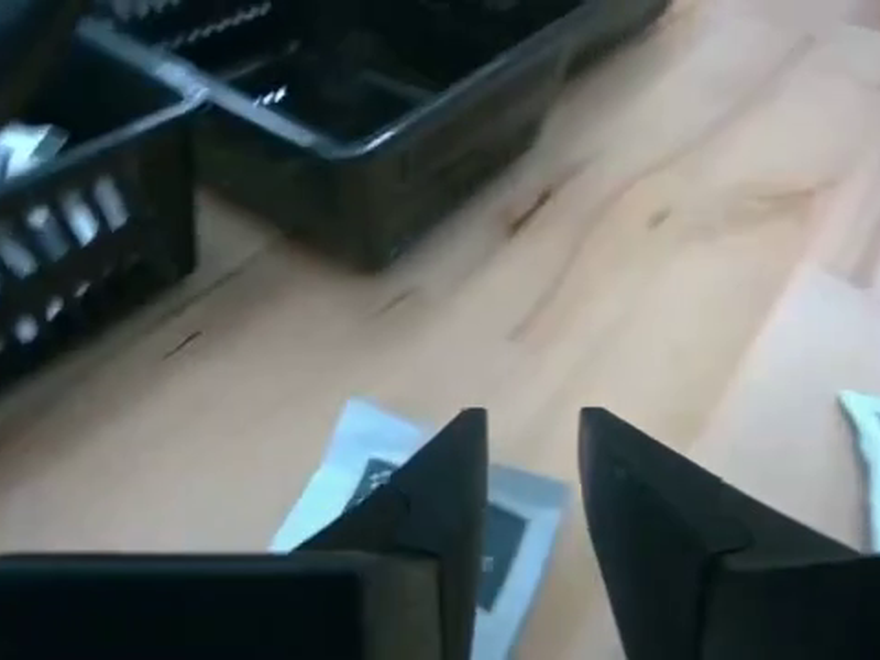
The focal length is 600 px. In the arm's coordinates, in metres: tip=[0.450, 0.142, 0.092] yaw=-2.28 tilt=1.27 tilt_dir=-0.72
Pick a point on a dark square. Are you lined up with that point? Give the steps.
Dark square: at (506, 532)
Going straight down, the gripper lands at: (522, 527)
Error right in the image ≈ -0.003 m
Error up in the image ≈ -0.001 m
Image right, in the arm's axes = (cos(yaw), sin(yaw)) = (cos(-2.28), sin(-2.28)) = (-0.651, -0.759)
Image up, in the arm's axes = (-sin(yaw), cos(yaw)) = (0.759, -0.651)
Move = error right × image right + error up × image up = -0.003 × (-0.651, -0.759) + (-0.001) × (0.759, -0.651) = (0.001, 0.003) m
Goal = tip + move = (0.450, 0.142) + (0.001, 0.003) = (0.451, 0.145) m
Distance to move = √(0.001² + 0.003²) = 0.003 m
Lined up (within 0.02 m)? 0.003 < 0.02, so yes
